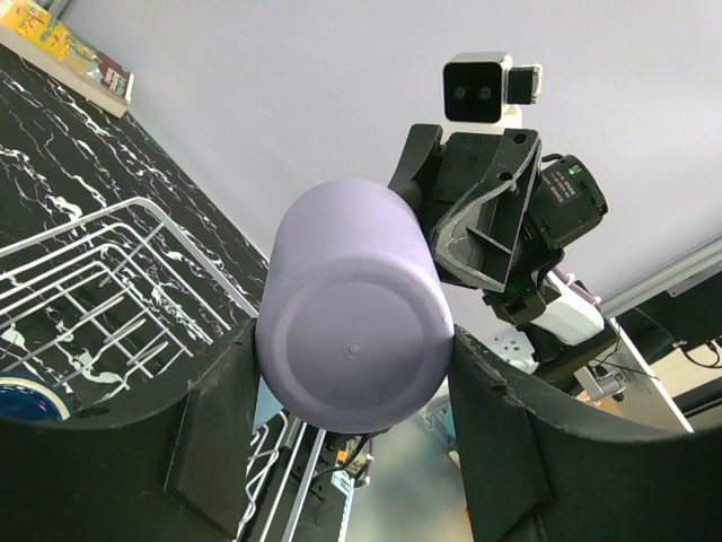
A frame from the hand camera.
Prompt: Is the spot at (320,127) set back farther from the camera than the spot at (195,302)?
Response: yes

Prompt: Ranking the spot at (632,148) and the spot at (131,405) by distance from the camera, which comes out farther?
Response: the spot at (632,148)

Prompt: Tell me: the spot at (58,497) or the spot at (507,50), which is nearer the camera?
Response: the spot at (58,497)

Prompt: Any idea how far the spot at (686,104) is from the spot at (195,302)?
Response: 79.8 centimetres

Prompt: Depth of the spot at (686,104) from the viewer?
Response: 68.1 centimetres

